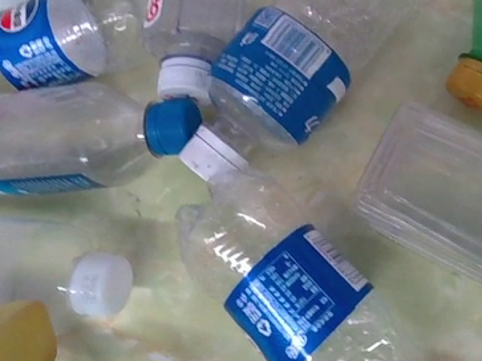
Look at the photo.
Q1. From the viewpoint of someone looking back toward the camera, is the orange cap seen at x=481, y=84 on their left or right?
A1. Left

Q2. Wedging a spacer between the blue-labelled bottle seen at x=303, y=311 and the orange cap seen at x=481, y=84, should it be placed just right or left of the orange cap seen at x=481, y=84 in the image?
A2. Left

